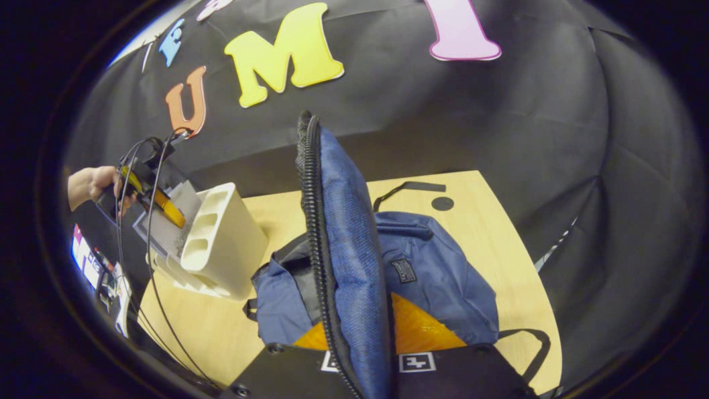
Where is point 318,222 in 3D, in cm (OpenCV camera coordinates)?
(-1.3, 0.9, 7.9)

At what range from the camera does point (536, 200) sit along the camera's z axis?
1.712ft

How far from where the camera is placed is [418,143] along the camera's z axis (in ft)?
1.788

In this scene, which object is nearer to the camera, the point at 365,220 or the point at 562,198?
the point at 365,220

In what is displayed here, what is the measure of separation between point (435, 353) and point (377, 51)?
0.589 m

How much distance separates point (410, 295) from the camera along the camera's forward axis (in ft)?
0.933

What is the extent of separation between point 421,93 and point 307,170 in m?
0.494

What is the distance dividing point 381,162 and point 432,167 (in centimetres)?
14.6

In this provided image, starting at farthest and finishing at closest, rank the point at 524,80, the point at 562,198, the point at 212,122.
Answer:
the point at 212,122 > the point at 562,198 > the point at 524,80

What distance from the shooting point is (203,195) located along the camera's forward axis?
50.0 cm

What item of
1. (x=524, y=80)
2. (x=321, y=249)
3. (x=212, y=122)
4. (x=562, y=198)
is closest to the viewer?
(x=321, y=249)

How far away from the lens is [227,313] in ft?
1.222

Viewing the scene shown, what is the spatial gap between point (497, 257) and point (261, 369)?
0.398 meters

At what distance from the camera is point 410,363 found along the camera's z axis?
0.057 m

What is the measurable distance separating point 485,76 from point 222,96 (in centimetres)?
77.1

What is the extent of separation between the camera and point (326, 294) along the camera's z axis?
70 millimetres

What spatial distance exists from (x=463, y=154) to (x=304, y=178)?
56.5 centimetres

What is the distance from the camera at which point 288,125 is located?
0.592 m

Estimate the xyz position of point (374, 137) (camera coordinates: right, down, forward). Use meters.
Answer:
(0.050, -0.185, 0.560)

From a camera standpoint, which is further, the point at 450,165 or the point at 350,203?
the point at 450,165

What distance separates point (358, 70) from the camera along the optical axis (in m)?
0.458

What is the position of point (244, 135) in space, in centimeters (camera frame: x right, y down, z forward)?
(-36.6, -24.6, 64.2)

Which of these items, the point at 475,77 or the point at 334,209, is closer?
the point at 334,209
